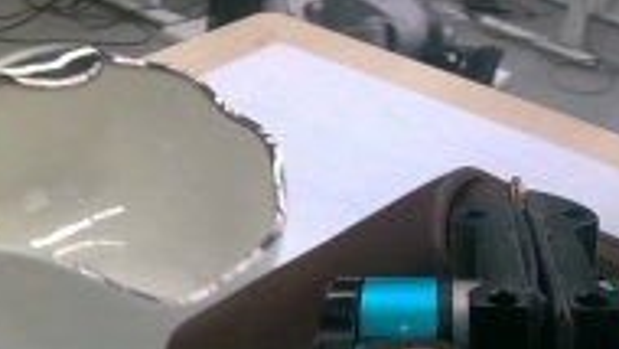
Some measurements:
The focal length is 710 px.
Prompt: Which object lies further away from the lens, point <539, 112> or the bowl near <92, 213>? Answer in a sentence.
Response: Of point <539, 112> and the bowl near <92, 213>, the one with the larger depth is point <539, 112>.

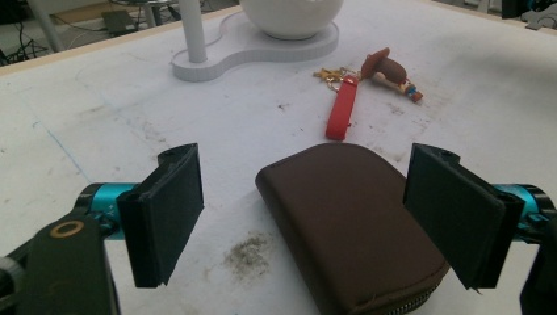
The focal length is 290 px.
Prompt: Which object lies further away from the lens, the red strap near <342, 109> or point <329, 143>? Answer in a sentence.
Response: Of the red strap near <342, 109> and point <329, 143>, the one with the larger depth is the red strap near <342, 109>.

